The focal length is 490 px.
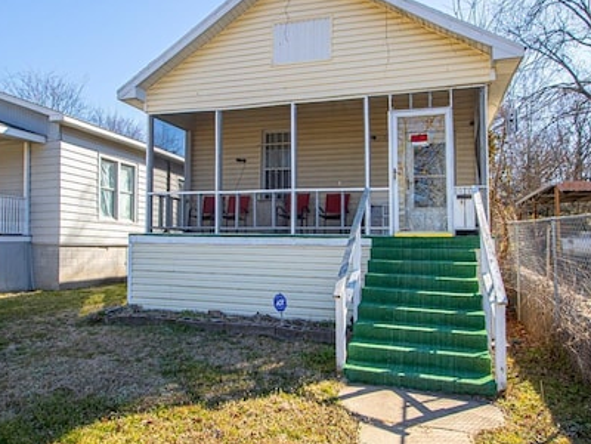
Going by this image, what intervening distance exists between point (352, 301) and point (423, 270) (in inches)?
45.5

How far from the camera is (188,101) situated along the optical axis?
8.99 m

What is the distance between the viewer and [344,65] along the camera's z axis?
817 centimetres

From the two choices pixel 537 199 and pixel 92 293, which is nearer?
pixel 92 293

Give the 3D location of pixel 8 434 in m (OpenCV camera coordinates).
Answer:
(-2.21, 1.62, 3.75)

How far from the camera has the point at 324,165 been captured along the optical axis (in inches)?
409

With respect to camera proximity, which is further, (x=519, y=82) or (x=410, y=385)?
(x=519, y=82)

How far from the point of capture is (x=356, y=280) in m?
6.65

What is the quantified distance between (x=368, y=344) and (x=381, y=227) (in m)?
3.61

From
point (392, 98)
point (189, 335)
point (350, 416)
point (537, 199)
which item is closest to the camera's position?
point (350, 416)

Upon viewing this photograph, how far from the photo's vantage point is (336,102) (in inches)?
357

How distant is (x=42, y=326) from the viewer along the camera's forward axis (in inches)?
297

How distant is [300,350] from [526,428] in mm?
2850

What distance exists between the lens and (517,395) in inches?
180

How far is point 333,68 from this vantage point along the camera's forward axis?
822cm

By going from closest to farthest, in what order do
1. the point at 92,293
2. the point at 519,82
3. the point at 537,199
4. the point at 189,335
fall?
the point at 189,335 → the point at 92,293 → the point at 537,199 → the point at 519,82

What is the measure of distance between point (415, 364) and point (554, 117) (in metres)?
20.8

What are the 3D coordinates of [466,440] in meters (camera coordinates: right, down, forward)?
(1.29, 1.64, 3.73)

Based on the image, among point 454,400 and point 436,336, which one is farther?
point 436,336

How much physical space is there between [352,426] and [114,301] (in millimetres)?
7297

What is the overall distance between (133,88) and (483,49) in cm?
609

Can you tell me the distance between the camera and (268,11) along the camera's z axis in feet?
28.3

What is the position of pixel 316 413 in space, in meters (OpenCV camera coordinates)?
(0.18, 1.62, 4.18)
